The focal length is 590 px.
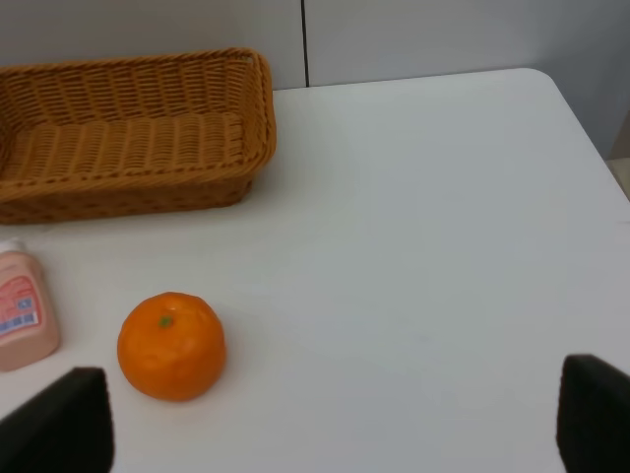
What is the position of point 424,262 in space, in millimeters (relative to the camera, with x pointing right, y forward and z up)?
(91, 484, -18)

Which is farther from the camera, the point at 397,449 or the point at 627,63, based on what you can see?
the point at 627,63

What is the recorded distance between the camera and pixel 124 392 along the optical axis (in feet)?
1.374

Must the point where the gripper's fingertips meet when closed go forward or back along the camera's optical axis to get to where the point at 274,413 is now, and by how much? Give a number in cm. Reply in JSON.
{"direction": "forward", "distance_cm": 28.2}

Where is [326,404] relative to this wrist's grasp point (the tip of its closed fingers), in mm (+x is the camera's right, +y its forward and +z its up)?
(4, 284, -81)

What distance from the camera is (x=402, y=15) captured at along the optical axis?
0.608 meters

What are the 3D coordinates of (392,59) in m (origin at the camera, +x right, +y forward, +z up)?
(0.085, 0.644, 0.196)

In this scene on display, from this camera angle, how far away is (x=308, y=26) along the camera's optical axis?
0.606 meters

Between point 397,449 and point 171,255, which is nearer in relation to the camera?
point 397,449

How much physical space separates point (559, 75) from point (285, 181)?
1.160 feet

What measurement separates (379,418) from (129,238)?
268 mm

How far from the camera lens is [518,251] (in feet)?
1.597

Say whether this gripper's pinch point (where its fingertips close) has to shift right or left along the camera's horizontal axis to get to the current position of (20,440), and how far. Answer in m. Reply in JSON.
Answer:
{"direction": "left", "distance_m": 0.048}

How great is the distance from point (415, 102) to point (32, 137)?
0.397 metres

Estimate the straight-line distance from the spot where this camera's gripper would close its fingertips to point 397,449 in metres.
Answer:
0.284

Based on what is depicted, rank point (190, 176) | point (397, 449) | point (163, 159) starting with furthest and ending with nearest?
point (163, 159)
point (190, 176)
point (397, 449)

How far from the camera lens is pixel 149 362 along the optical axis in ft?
1.261

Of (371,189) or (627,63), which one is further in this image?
(627,63)

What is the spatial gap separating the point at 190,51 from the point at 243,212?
0.646ft

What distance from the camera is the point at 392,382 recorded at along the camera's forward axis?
412mm

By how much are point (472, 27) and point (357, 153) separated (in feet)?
0.615

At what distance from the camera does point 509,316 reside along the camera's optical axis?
444 millimetres

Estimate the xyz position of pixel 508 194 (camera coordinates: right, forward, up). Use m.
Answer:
(0.174, 0.532, 0.041)

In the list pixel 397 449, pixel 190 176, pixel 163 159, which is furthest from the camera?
pixel 163 159

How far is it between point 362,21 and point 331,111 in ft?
0.311

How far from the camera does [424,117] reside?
61.6 centimetres

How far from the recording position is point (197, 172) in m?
0.476
